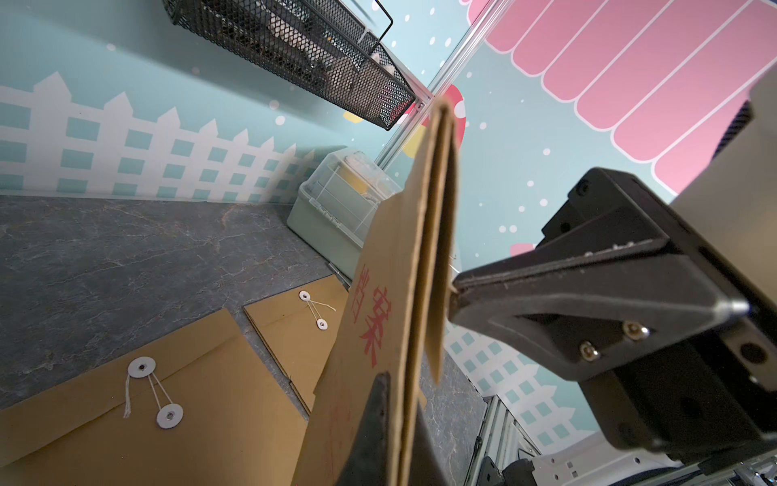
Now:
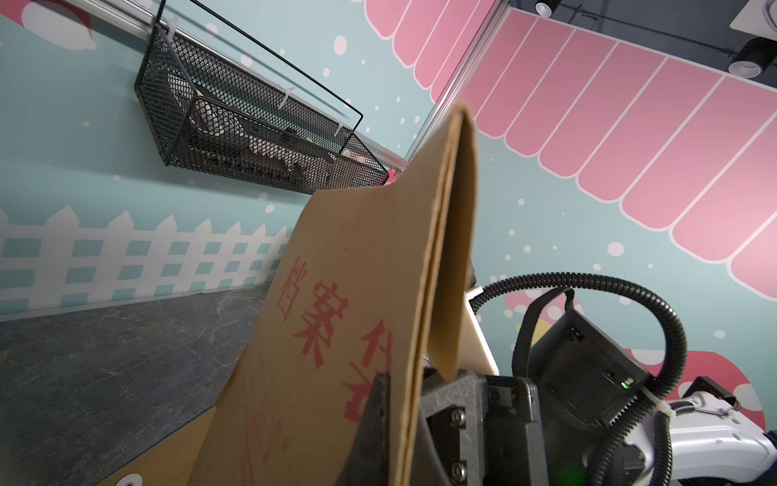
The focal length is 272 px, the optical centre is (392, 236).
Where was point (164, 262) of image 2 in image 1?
[167, 162]
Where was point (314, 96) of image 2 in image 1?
out of view
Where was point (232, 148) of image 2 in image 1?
[252, 18]
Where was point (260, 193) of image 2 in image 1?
[271, 100]
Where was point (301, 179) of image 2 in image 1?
[323, 81]
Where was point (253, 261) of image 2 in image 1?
[259, 177]
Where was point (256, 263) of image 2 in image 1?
[262, 179]
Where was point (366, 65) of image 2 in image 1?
out of view
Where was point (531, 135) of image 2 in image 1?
[573, 77]
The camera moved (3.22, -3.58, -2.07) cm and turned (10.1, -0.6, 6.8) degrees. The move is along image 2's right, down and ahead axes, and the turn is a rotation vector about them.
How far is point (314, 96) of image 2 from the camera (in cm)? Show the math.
In image 1: out of view, so can't triangulate
Depth ≈ 55.3 cm
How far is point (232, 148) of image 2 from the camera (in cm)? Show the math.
In image 1: (252, 18)
Lens distortion: small, but non-square pixels can throw off triangulation
Depth ≈ 32.4 cm
